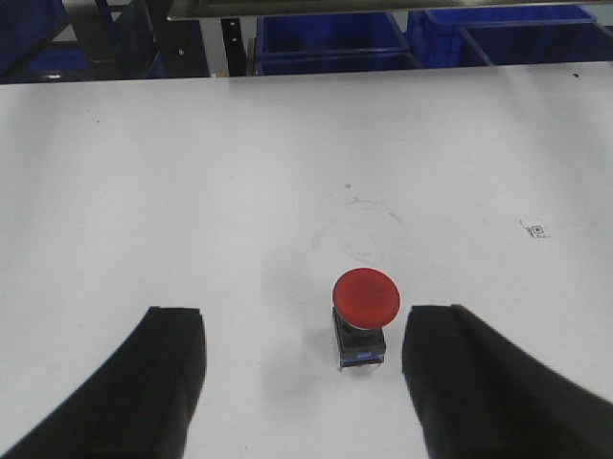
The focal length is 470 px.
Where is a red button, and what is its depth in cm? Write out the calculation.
Location: (365, 295)
Edge pixels: (343, 275), (389, 321)
Span in the image = √((389 - 343)² + (321 - 275)²) = 65 px
True span ≈ 3.8 cm
Distance = focal length × true span / span in the image = 470 × 3.8 / 65 = 27.5 cm
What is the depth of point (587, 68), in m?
0.54
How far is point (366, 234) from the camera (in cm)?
39.4
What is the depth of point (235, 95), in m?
0.51
